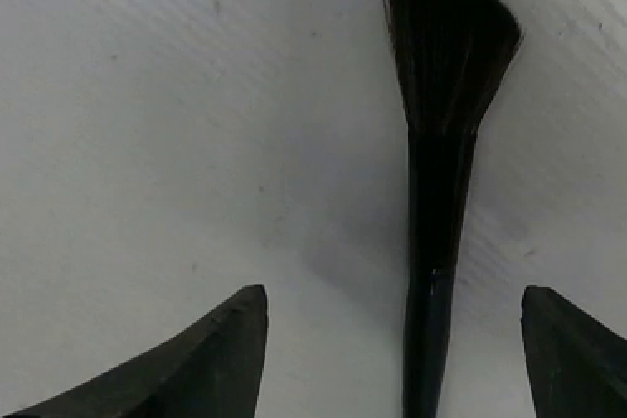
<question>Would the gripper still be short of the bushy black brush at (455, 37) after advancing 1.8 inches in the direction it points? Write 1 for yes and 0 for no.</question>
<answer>0</answer>
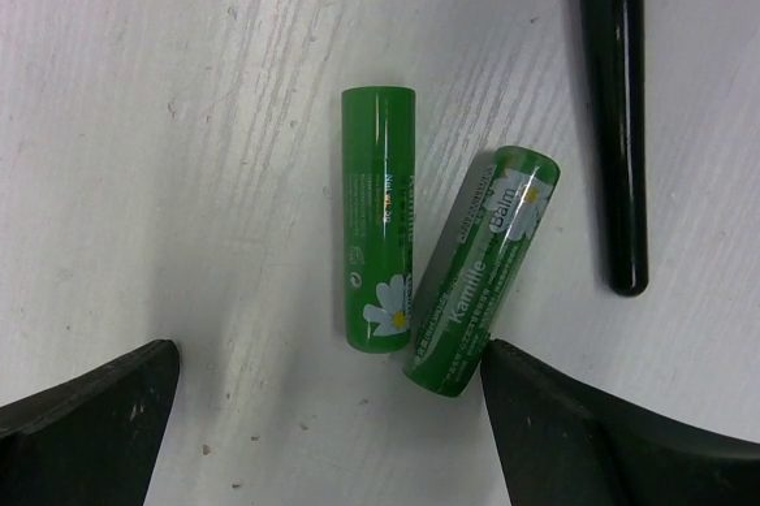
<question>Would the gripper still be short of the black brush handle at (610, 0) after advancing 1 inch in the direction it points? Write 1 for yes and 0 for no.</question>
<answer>1</answer>
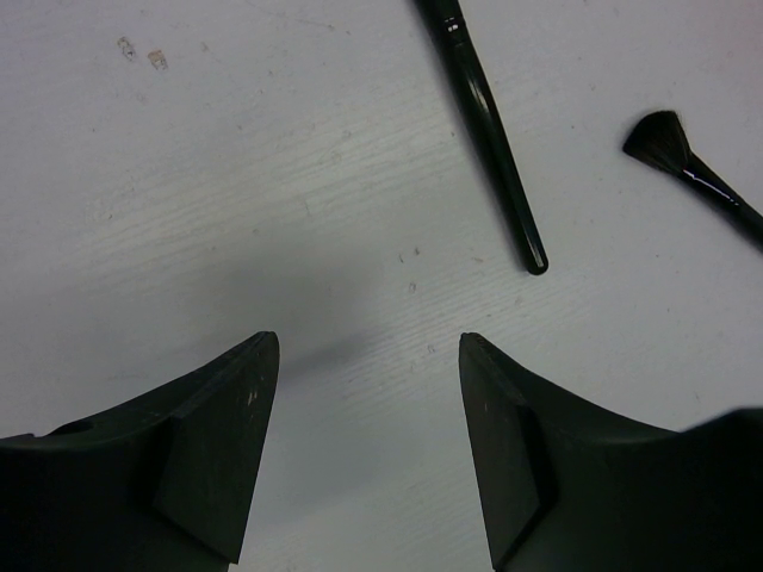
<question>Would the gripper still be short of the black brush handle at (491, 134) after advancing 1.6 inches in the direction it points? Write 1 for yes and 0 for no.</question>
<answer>1</answer>
